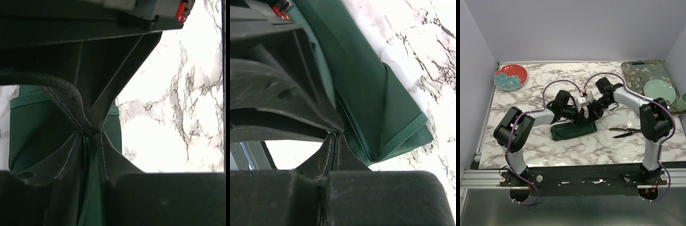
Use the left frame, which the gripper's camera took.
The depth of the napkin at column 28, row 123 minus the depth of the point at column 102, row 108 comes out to 4.1 cm.
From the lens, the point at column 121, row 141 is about 21.1 cm away.
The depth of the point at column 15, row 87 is 18.3 cm.
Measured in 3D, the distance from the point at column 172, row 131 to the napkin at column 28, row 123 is 16.3 cm.
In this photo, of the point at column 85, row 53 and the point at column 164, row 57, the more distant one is the point at column 164, row 57.
